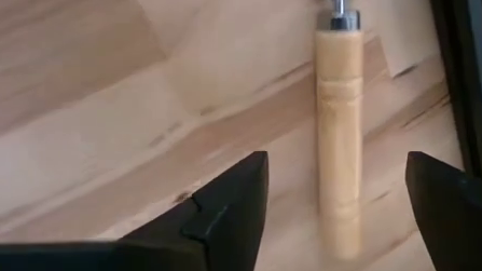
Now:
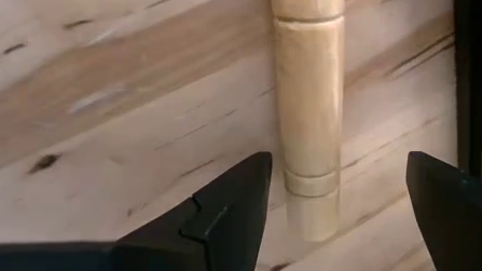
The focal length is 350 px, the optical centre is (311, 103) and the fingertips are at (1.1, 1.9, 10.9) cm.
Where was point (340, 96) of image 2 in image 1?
[360, 144]
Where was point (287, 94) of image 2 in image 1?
[324, 147]
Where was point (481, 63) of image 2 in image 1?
[470, 114]
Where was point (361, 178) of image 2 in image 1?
[389, 208]
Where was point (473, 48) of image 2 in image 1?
[464, 103]
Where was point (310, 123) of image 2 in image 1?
[339, 165]
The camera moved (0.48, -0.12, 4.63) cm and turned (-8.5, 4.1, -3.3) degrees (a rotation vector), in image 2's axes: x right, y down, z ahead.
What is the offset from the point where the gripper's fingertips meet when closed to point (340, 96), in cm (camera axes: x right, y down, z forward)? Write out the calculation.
Same point in image 1: (360, 144)
Lens distortion: small
Corrected for the turn = (360, 144) rotated by (8.5, -4.1, 3.3) degrees = (333, 94)
Parallax in x = 333 - 340 = -7 px, too small to triangulate
Depth: about 9.5 cm
Right of the camera = (x - centre x) * depth / focal length = (340 - 311) * 9.5 / 350 = 0.8 cm
Down from the camera = (y - centre y) * depth / focal length = (96 - 103) * 9.5 / 350 = -0.2 cm
From the fingertips = (right, down, depth) - fingertips = (0.8, -0.2, 9.5) - (1.1, 1.9, 10.9) = (-0.3, -2.1, -1.4) cm
Between the fingers? no
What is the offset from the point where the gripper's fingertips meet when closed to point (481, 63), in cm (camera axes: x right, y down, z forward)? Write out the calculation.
Same point in image 1: (470, 114)
Lens distortion: small
Corrected for the turn = (470, 114) rotated by (8.5, -4.1, 3.3) degrees = (442, 71)
Parallax in x = 442 - 481 = -39 px
Pixels from centre = 442 - 311 = 131 px
Depth = (focal length * move right - pixels from centre * move ahead) / parallax = (350 * 0.48 - 131 * 4.63) / (-39) = (168 - 606.53) / (-39) = -438.53 / (-39) = 11.2 cm
Right of the camera = (x - centre x) * depth / focal length = (481 - 311) * 11.2 / 350 = 5.4 cm
Down from the camera = (y - centre y) * depth / focal length = (63 - 103) * 11.2 / 350 = -1.3 cm
From the fingertips = (right, down, depth) - fingertips = (5.4, -1.3, 11.2) - (1.1, 1.9, 10.9) = (4.3, -3.2, 0.3) cm
Between the fingers? no
